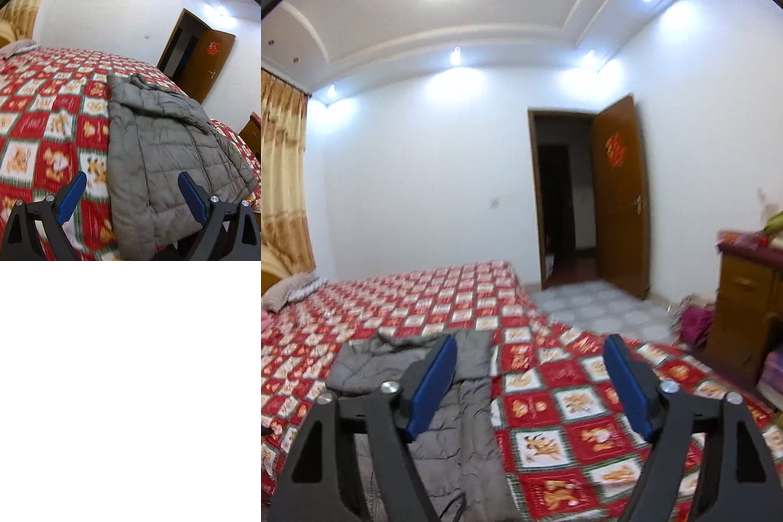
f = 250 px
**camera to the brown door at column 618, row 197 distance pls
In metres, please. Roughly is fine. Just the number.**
2.4

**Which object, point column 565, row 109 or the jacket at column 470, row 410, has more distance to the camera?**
point column 565, row 109

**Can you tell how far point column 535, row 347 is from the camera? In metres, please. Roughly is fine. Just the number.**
0.7

